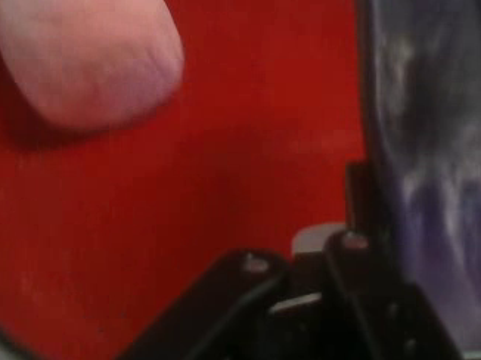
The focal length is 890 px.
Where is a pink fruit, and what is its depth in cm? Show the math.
Pixel: (87, 37)
Opposite edges: (9, 73), (164, 3)
Span in the image = sqrt((164 - 9)**2 + (73 - 3)**2) = 170 px
Physical span ~ 6.5 cm
Depth = focal length * physical span / span in the image = 890 * 6.5 / 170 = 34.0 cm
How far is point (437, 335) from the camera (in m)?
0.108
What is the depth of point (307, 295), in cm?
13.5
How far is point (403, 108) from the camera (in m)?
0.175
